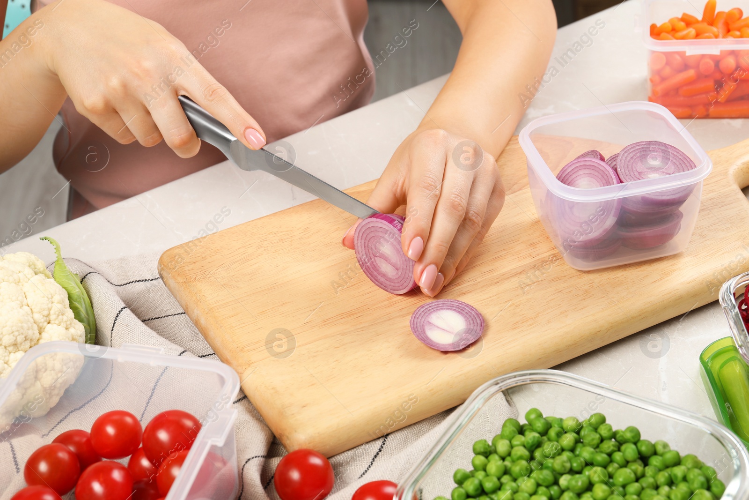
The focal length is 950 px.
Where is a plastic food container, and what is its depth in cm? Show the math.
Pixel: (620, 203)
Edge pixels: (519, 137), (693, 227)
Size in pixels = √((693 - 519)² + (227 - 137)²) = 196 px
Actual size ≈ 14.2 cm
Depth = focal length × actual size / size in pixels = 950 × 14.2 / 196 = 68.8 cm
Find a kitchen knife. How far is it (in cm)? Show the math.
Pixel: (266, 161)
Edge pixels: (179, 98), (369, 215)
Size in pixels = √((369 - 179)² + (215 - 98)²) = 223 px
Actual size ≈ 16.9 cm
Depth = focal length × actual size / size in pixels = 950 × 16.9 / 223 = 72.0 cm
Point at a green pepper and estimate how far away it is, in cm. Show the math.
Pixel: (74, 294)
Edge pixels: (48, 236), (95, 342)
Size in pixels = √((95 - 48)² + (342 - 236)²) = 116 px
Actual size ≈ 8.4 cm
Depth = focal length × actual size / size in pixels = 950 × 8.4 / 116 = 68.8 cm
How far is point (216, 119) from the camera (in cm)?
70.3
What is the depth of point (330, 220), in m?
0.772
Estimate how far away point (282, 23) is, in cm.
89.8
